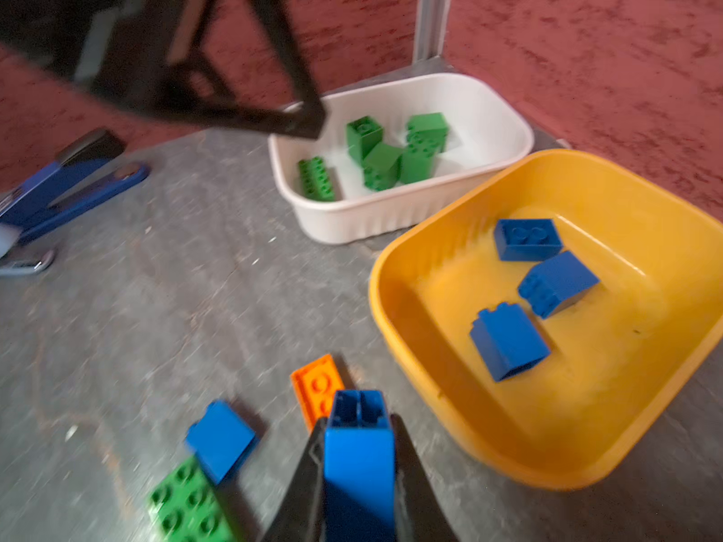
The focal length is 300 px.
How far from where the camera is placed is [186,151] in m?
0.41

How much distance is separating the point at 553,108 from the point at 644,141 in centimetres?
11.4

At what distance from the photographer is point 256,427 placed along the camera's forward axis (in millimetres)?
225

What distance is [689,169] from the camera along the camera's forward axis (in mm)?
311

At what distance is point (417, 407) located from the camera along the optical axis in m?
0.23

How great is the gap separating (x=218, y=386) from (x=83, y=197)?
289 mm

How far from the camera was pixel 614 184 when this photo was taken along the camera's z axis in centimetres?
26.5

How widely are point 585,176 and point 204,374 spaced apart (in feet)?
1.20

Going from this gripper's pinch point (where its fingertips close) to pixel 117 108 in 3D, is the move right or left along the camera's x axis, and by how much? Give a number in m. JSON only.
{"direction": "left", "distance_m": 0.062}

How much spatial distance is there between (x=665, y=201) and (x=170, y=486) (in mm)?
401

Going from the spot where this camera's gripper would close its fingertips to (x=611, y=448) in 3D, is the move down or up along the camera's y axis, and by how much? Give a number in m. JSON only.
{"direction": "down", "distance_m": 0.033}

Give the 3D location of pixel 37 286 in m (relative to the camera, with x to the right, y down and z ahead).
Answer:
(-0.325, 0.014, 0.295)

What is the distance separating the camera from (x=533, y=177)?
28.5 centimetres

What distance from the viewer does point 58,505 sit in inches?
7.93

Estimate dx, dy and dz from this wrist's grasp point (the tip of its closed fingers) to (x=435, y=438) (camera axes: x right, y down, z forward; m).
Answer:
(0.055, 0.061, 0.121)

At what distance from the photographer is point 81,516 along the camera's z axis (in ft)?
0.65

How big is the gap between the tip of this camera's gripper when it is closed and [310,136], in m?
0.12

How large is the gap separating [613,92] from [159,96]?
1.460 ft

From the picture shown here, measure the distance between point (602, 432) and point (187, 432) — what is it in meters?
0.27

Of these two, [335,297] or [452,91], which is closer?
[335,297]

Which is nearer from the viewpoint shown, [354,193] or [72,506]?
[72,506]

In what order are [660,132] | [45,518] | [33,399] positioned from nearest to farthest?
[45,518] → [33,399] → [660,132]

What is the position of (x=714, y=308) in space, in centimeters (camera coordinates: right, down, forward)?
(22.7, 2.2, 20.4)

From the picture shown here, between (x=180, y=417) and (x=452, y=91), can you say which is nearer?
(x=180, y=417)

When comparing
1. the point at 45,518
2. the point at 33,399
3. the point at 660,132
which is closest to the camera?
the point at 45,518

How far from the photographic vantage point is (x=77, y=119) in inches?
15.67

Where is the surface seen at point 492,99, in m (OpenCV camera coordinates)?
(0.141, -0.174, 0.329)
